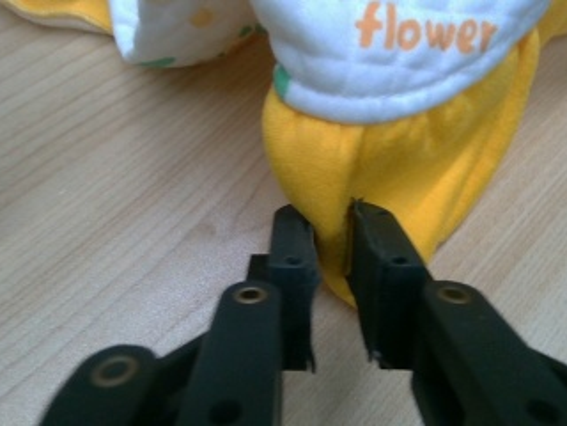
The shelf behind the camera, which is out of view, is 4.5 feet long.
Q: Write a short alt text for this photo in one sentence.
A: A robot gripper pinches a soft cloth item above a flat surface with a wood-grain look.
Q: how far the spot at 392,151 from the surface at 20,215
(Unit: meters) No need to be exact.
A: approximately 0.12m
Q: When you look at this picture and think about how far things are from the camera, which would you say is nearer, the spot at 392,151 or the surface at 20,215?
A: the spot at 392,151
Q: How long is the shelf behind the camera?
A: 4.5 feet long
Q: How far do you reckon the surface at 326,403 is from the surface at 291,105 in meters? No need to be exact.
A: approximately 0.09m
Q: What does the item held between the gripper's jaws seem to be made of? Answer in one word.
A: Fabric
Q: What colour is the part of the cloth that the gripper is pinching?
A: The part being pinched is yellow.
